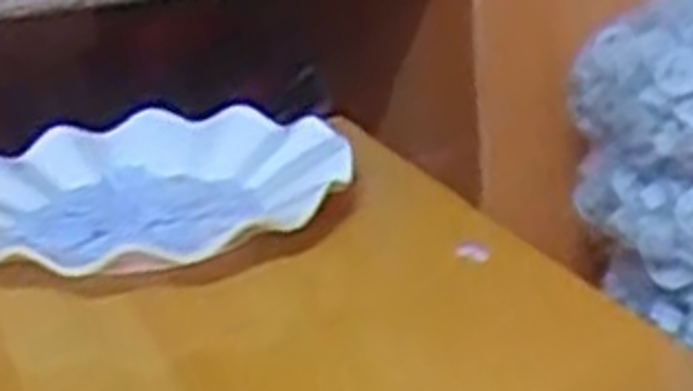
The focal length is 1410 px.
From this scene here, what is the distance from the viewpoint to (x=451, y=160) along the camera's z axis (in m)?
1.347

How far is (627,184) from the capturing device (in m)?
0.959

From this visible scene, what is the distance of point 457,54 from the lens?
1.193 meters

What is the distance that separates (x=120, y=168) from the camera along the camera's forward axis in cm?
70.2

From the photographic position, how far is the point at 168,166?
697 mm

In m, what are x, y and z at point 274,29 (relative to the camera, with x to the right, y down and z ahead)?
(-0.054, -0.125, 1.064)

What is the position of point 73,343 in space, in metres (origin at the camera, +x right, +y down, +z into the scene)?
(-0.110, 0.060, 0.562)

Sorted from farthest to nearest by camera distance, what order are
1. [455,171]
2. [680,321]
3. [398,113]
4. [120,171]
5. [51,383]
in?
[455,171] → [398,113] → [680,321] → [120,171] → [51,383]

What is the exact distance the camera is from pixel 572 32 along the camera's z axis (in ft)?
3.845

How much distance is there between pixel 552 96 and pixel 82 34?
15.84 inches

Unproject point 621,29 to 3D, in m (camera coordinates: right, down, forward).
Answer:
(0.183, -0.110, 0.958)

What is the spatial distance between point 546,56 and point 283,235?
0.618 m

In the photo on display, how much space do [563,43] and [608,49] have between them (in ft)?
0.691

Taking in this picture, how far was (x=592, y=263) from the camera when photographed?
1.225 meters

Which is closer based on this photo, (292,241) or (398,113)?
(292,241)

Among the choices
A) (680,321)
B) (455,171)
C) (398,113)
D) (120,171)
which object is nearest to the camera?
(120,171)

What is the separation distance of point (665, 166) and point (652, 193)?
0.078 feet

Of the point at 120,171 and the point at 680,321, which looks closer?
the point at 120,171

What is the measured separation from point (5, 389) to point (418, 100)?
0.702 metres

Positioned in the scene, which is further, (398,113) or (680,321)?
(398,113)

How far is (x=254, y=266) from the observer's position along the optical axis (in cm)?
58.1

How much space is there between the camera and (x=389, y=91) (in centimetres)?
117.2

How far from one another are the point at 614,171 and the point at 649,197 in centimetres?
3.1
